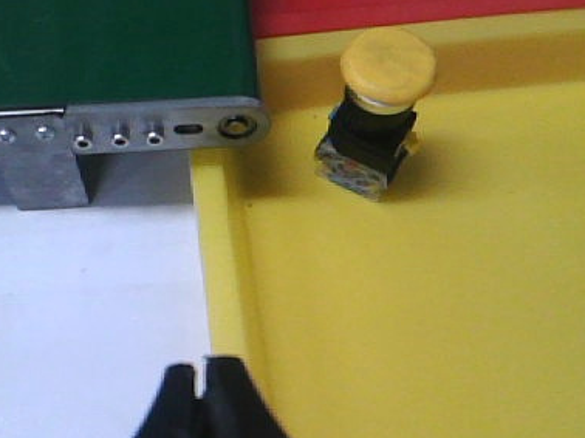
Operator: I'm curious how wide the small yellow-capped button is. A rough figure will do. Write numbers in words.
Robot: thirty-six millimetres
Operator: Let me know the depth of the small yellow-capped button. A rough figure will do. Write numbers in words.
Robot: two hundred ninety-five millimetres
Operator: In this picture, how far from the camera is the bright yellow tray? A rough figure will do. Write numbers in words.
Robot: three hundred seventeen millimetres
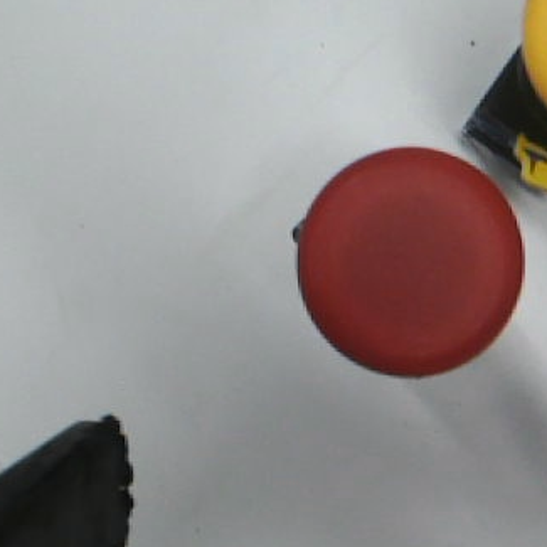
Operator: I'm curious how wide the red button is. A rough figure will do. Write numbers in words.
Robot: thirty-seven millimetres
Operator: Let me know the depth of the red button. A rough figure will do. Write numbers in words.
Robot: one hundred thirty-six millimetres
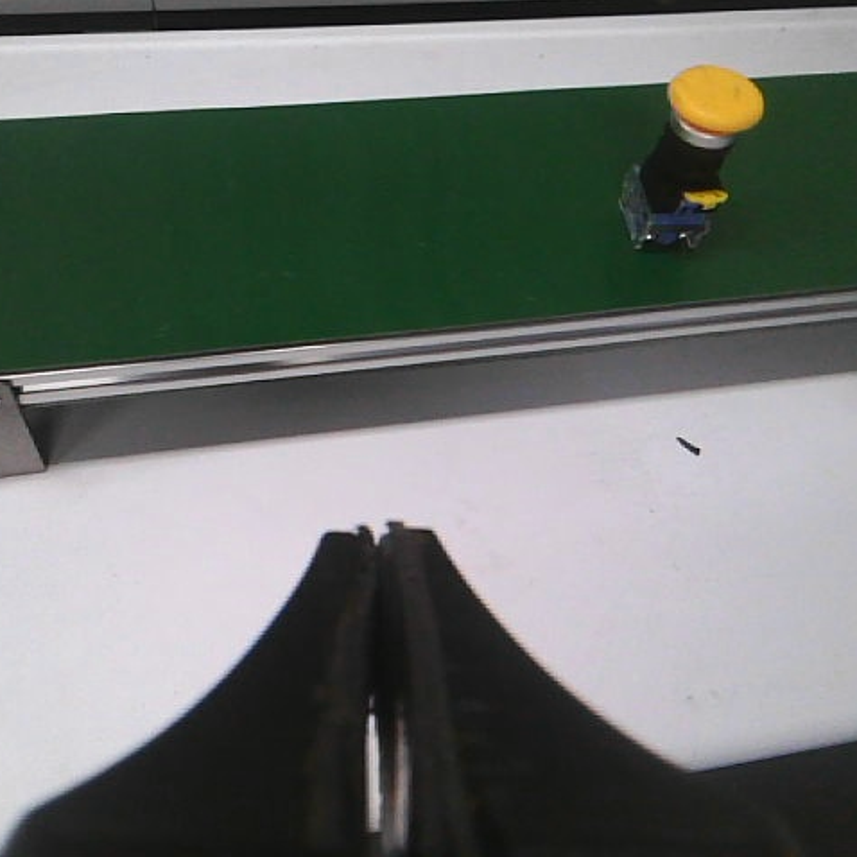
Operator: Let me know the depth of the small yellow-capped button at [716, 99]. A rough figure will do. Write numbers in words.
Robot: three hundred fifty millimetres
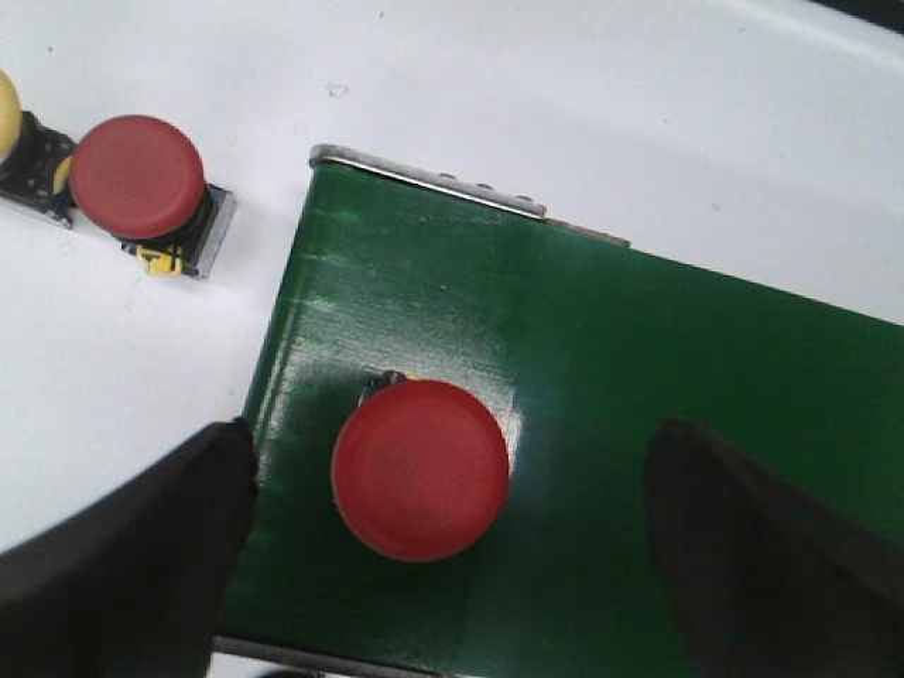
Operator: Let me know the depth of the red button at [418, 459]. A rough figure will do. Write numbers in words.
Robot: one hundred fifty-eight millimetres
